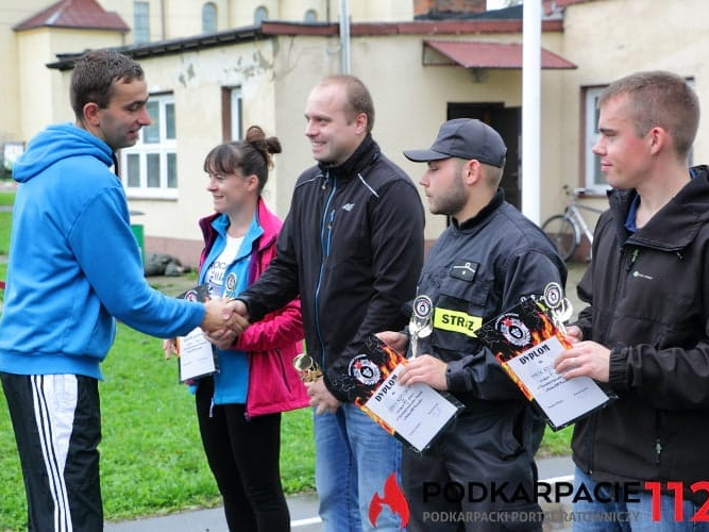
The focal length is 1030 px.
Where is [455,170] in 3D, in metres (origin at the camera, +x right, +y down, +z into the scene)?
(0.38, -0.36, 3.86)

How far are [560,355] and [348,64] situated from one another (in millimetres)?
12621

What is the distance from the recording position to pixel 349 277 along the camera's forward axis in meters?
4.27

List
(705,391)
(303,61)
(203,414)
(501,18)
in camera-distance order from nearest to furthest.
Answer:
1. (705,391)
2. (203,414)
3. (303,61)
4. (501,18)

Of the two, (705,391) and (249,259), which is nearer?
(705,391)

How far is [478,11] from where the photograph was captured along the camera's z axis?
25.6 metres

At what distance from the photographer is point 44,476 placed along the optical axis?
378cm

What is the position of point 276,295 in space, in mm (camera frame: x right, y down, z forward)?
(-356, 134, 4704)

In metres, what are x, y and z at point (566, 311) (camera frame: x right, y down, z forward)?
(0.70, 0.15, 3.39)

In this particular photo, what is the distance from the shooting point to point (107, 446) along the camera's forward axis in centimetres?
712

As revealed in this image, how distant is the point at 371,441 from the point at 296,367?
499mm

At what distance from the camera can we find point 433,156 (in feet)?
12.7

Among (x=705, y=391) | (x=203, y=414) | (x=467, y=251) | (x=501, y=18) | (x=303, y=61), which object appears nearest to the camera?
(x=705, y=391)

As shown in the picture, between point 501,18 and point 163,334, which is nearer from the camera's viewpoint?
point 163,334

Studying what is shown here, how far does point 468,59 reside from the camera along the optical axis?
15.6 meters

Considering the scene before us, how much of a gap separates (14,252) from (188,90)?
1397cm

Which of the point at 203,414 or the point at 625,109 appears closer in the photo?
the point at 625,109

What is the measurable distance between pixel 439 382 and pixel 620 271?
741 millimetres

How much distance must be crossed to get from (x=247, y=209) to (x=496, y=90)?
12492 mm

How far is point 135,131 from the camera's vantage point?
13.4ft

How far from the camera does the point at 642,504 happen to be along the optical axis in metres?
3.19

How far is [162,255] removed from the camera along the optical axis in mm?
17624

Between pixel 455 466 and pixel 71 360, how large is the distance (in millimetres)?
1469
